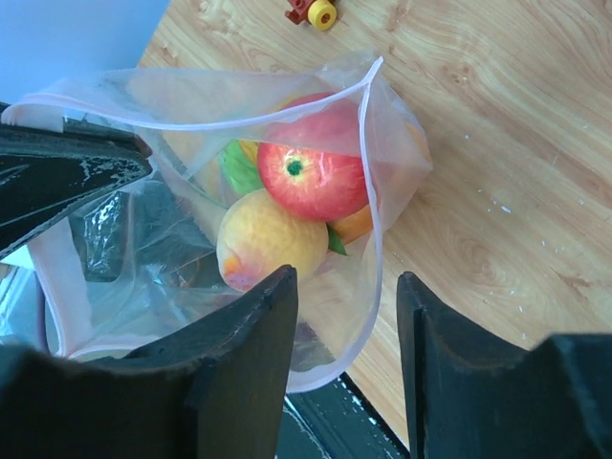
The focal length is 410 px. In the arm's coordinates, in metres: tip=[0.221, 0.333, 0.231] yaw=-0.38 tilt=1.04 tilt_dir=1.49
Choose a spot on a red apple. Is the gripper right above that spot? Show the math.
Red apple: at (314, 182)
Where the gripper would land: (478, 269)
Error right in the image: about -0.048 m
Error up in the image: about 0.048 m
Image right, in the arm's axes = (cos(yaw), sin(yaw)) = (cos(-0.38), sin(-0.38)) = (0.929, -0.371)
Image up, in the arm's axes = (-sin(yaw), cos(yaw)) = (0.371, 0.929)
Move = error right * image right + error up * image up = -0.048 * (0.929, -0.371) + 0.048 * (0.371, 0.929) = (-0.027, 0.062) m
Goal = tip + move = (0.221, 0.333) + (-0.027, 0.062) = (0.194, 0.395) m
Length of the move = sqrt((-0.027)^2 + 0.062^2) = 0.068 m
Lined up (within 0.02 m)? 0.068 >= 0.02, so no
